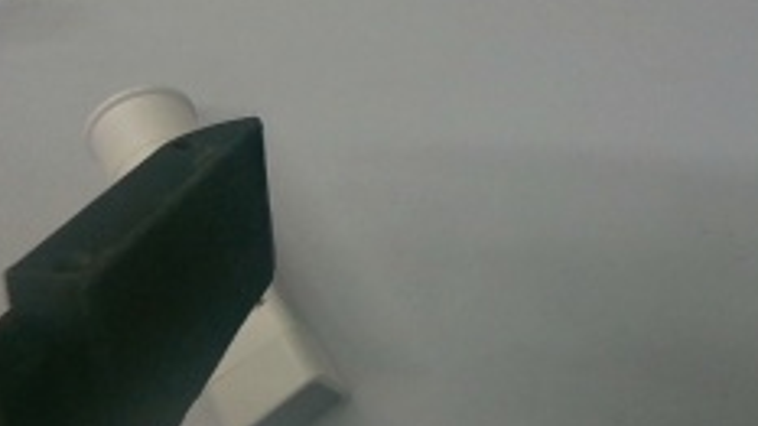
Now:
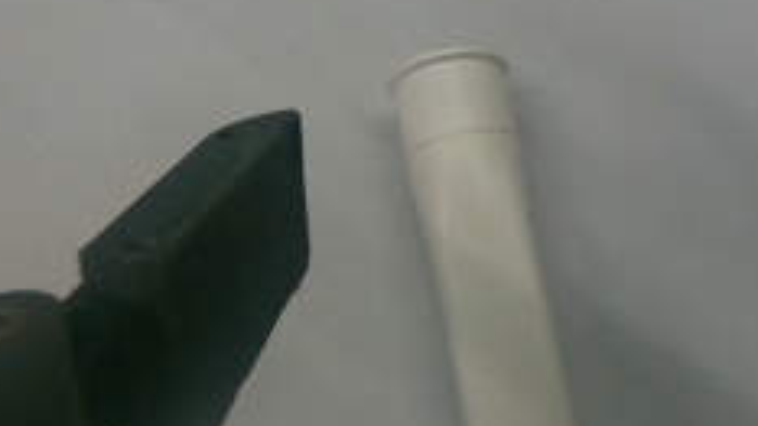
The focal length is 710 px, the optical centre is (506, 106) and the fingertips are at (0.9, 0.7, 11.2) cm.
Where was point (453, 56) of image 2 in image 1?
[137, 94]
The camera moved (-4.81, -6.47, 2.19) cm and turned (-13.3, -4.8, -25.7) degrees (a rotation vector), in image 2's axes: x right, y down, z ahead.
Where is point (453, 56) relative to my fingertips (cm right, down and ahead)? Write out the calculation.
Same point in image 1: (137, 94)
Lens distortion: small
Corrected for the turn = (137, 94) rotated by (13.3, 4.8, 25.7) degrees = (268, -217)
Parallax in y = -217 − 56 = -273 px
Pixels from centre = -217 − 106 = -323 px
Depth = (focal length × move down − pixels from centre × move ahead) / parallax = (710 × (-6.47) − (-323) × 2.19) / (-273) = (-4593.7 − (-707.37)) / (-273) = -3886.33 / (-273) = 14.2 cm
Right of the camera = (x − centre x) × depth / focal length = (453 − 506) × 14.2 / 710 = -1.1 cm
Down from the camera = (y − centre y) × depth / focal length = (56 − 106) × 14.2 / 710 = -1.0 cm
From the fingertips = (right, down, depth) − fingertips = (-1.1, -1.0, 14.2) − (0.9, 0.7, 11.2) = (-2.0, -1.7, 3.0) cm
Between the fingers? no
